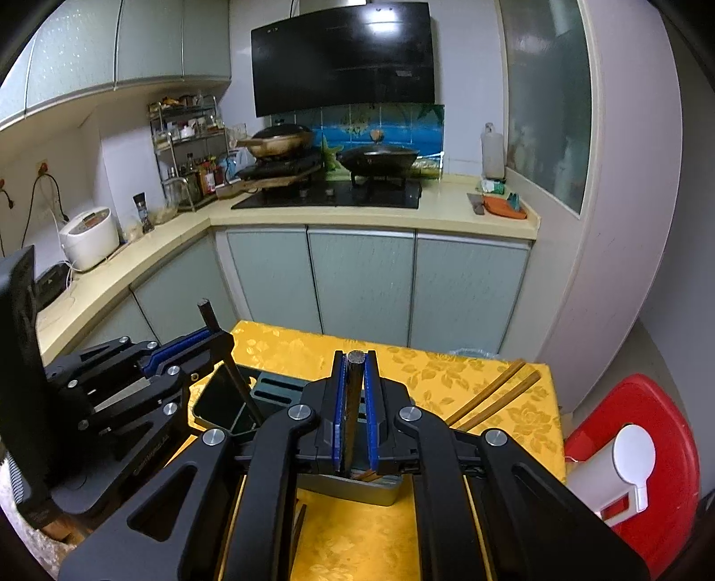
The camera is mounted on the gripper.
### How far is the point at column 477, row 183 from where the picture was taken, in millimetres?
Its depth is about 1140 mm.

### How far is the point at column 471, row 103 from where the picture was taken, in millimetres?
Its depth is about 945 mm.

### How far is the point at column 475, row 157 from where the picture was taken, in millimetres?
Its depth is about 1094 mm.

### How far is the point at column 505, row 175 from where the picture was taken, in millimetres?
Its depth is about 1016 mm.

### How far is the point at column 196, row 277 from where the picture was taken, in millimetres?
Its depth is about 959 mm.

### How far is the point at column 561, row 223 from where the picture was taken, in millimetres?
Its depth is about 538 mm.

